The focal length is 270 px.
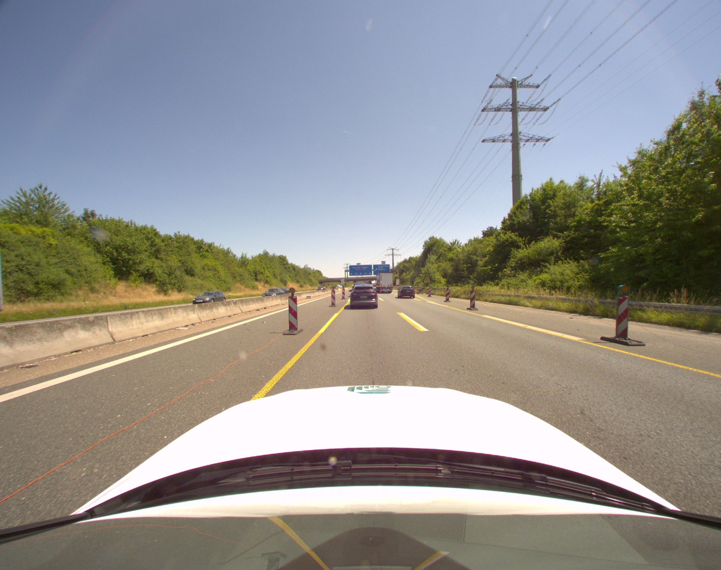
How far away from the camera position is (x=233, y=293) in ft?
184

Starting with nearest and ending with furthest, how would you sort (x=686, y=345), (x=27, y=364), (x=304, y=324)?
1. (x=27, y=364)
2. (x=686, y=345)
3. (x=304, y=324)

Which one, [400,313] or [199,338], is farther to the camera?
[400,313]

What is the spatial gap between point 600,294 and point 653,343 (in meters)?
12.0

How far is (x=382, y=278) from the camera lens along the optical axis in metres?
49.9

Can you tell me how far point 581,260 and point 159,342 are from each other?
2643 centimetres

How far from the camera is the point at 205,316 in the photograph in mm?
11958

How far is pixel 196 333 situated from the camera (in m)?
8.81

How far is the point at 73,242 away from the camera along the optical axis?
30.5 metres

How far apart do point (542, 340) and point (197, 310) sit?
12.7 meters

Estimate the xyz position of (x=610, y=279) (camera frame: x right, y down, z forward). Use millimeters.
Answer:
(16005, -267, 17602)

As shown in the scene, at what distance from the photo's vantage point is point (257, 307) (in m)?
17.8

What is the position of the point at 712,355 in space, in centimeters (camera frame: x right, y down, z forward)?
(731, 149, 568)

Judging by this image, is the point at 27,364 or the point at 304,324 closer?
the point at 27,364

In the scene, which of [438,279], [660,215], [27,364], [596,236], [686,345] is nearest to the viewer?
[27,364]

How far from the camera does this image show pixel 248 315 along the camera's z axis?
46.5 feet

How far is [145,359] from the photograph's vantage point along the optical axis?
18.6ft

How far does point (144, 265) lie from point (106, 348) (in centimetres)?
3887

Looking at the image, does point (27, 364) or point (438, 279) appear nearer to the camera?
point (27, 364)

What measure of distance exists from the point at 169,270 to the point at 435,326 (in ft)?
154

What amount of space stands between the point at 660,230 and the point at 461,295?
18.7 metres

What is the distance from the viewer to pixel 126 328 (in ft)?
26.2

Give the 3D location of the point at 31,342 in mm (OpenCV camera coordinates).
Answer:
(-7067, 1228, 5698)
